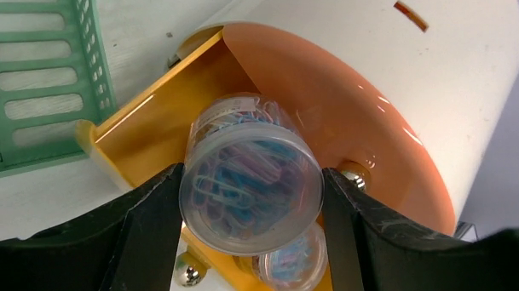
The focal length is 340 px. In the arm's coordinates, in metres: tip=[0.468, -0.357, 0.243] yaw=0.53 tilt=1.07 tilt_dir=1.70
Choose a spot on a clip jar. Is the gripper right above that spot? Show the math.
Clip jar: pixel (251, 179)
Going straight down, the gripper lands at: (254, 173)
Error right in the image ≈ -0.010 m
Error up in the image ≈ -0.002 m
Image right, in the arm's axes = (cos(yaw), sin(yaw)) = (cos(0.53), sin(0.53)) = (0.863, 0.506)
Image up, in the arm's axes = (-sin(yaw), cos(yaw)) = (-0.506, 0.863)
Move = error right · image right + error up · image up = -0.010 · (0.863, 0.506) + (-0.002) · (-0.506, 0.863) = (-0.008, -0.007) m
Target = tip + move = (0.468, -0.357) + (-0.008, -0.007) = (0.460, -0.364) m
Distance to move = √((-0.008)² + (-0.007)²) = 0.011 m
Lined up (within 0.02 m)? 0.011 < 0.02, so yes
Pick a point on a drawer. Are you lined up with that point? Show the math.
Drawer: pixel (162, 120)
Going straight down, the gripper lands at: (254, 173)
Error right in the image ≈ -0.005 m
Error up in the image ≈ 0.032 m
Image right, in the arm's axes = (cos(yaw), sin(yaw)) = (cos(0.53), sin(0.53)) = (0.863, 0.506)
Image up, in the arm's axes = (-sin(yaw), cos(yaw)) = (-0.506, 0.863)
Move = error right · image right + error up · image up = -0.005 · (0.863, 0.506) + 0.032 · (-0.506, 0.863) = (-0.021, 0.025) m
Target = tip + move = (0.468, -0.357) + (-0.021, 0.025) = (0.447, -0.332) m
Distance to move = √((-0.021)² + 0.025²) = 0.033 m
Lined up (within 0.02 m)? 0.033 ≥ 0.02, so no
